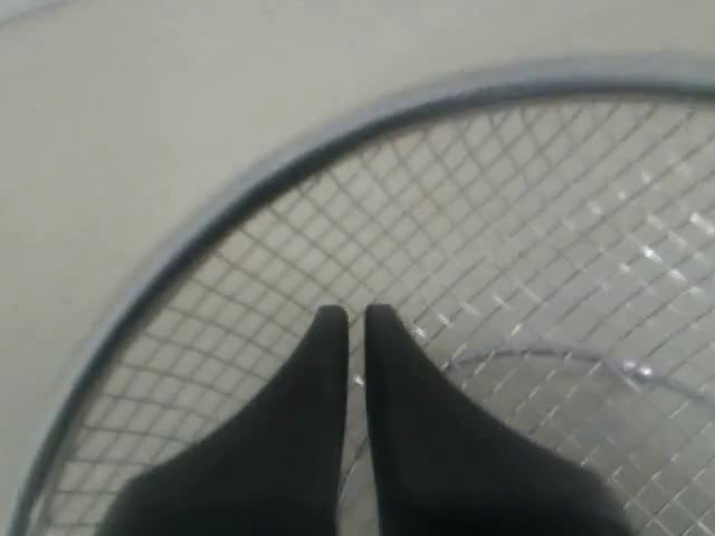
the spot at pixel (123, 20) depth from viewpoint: 0.203 m.
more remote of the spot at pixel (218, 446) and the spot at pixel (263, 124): The spot at pixel (263, 124).
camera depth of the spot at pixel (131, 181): 0.191 m.
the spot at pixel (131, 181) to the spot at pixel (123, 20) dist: 0.061 m.
